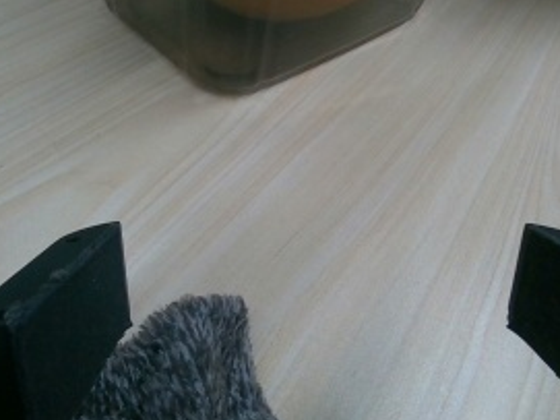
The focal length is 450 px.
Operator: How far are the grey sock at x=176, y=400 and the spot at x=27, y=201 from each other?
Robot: 11.3 centimetres.
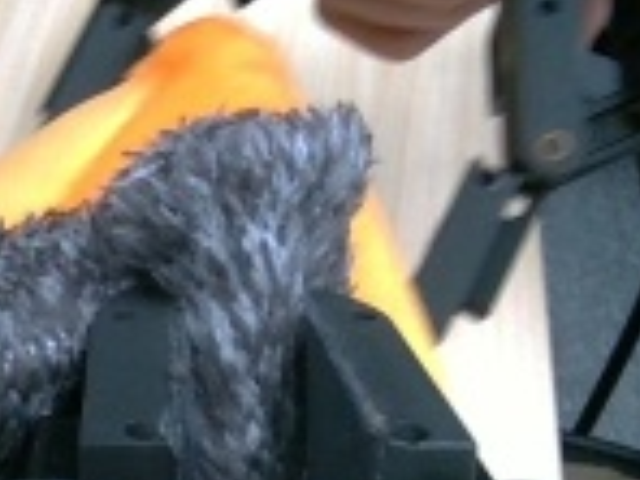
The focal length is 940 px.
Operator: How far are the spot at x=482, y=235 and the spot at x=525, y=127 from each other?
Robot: 1.9 centimetres.
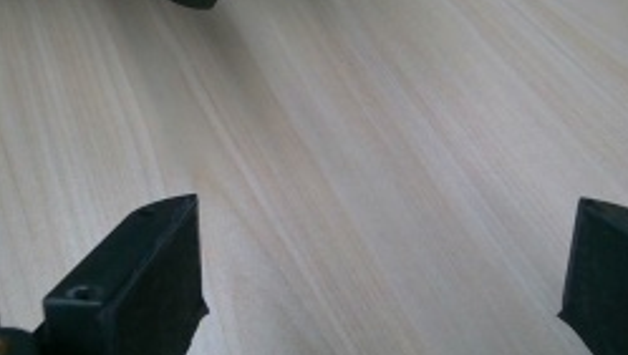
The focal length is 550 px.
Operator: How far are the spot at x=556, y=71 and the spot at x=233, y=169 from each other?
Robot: 12.1 centimetres.
